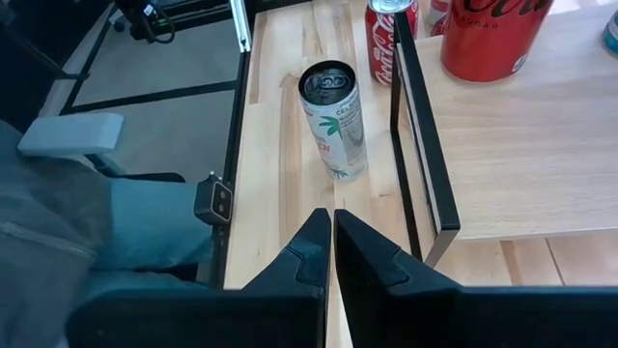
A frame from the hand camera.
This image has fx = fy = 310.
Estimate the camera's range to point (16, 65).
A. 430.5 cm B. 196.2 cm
B
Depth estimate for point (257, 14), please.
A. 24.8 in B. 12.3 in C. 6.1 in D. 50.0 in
A
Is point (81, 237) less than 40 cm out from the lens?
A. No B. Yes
A
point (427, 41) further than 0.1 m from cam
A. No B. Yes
B
